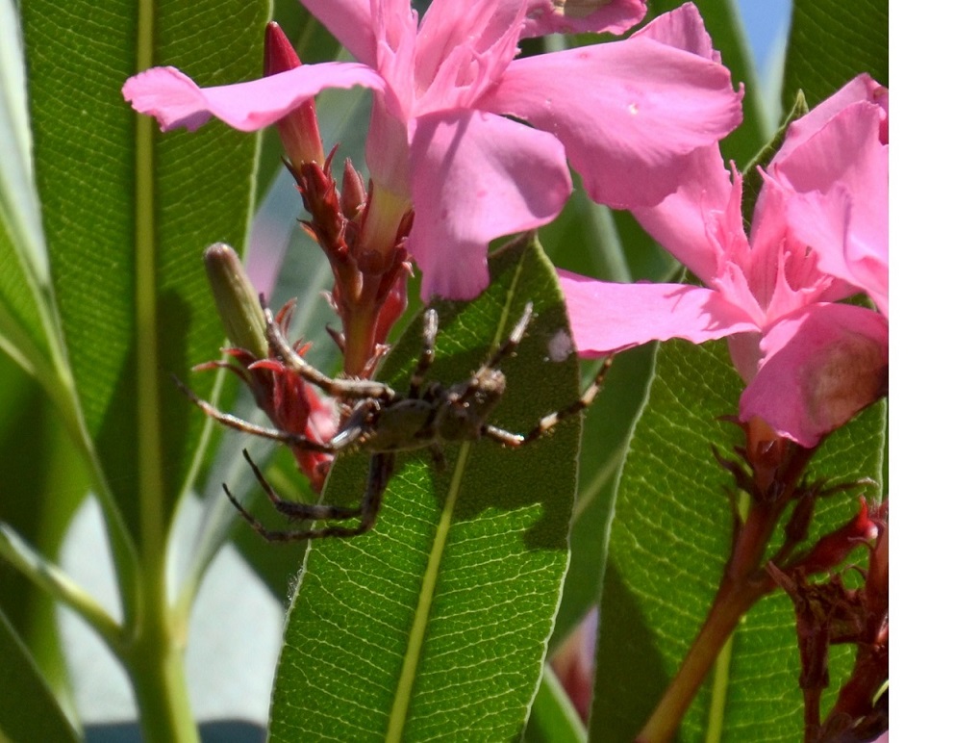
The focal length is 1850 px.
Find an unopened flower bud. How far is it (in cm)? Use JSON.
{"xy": [302, 115], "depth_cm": 19.3}
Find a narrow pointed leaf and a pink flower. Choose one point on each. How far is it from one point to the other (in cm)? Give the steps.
Narrow pointed leaf: at (443, 550), depth ~ 19.6 cm
Pink flower: at (774, 271), depth ~ 19.0 cm
Offset in the image plane ~ 4.5 cm
Depth offset = 19.6 - 19.0 = 0.6 cm
Straight-line distance = sqrt(offset in the image plane**2 + depth offset**2) = sqrt(4.5**2 + 0.6**2) = 4.5 cm
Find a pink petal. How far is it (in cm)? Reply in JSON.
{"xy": [238, 96], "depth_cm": 16.9}
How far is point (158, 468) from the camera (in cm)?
24.6
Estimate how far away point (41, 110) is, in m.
0.23
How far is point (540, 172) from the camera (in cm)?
17.1
